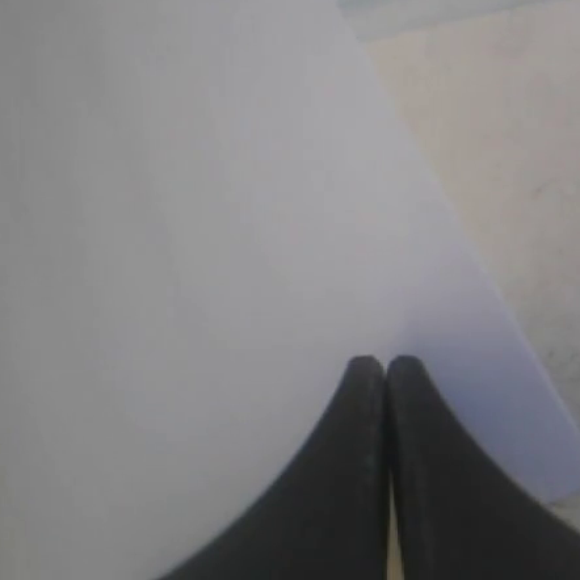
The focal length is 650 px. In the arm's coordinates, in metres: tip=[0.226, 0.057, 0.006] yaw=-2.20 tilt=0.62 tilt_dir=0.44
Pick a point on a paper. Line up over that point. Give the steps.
Paper: at (155, 213)
Going straight down, the gripper lands at: (394, 412)
Error right in the picture ≈ -0.069 m
Error up in the picture ≈ 0.035 m
Picture right, in the arm's axes = (cos(yaw), sin(yaw)) = (cos(-2.20), sin(-2.20)) = (-0.589, -0.808)
Picture up, in the arm's axes = (-sin(yaw), cos(yaw)) = (0.808, -0.589)
Move = error right · picture right + error up · picture up = -0.069 · (-0.589, -0.808) + 0.035 · (0.808, -0.589) = (0.069, 0.035) m
Goal = tip + move = (0.226, 0.057) + (0.069, 0.035) = (0.295, 0.092) m
Distance to move = √(0.069² + 0.035²) = 0.077 m
Lined up already (within 0.02 m)? 0.077 ≥ 0.02, so no
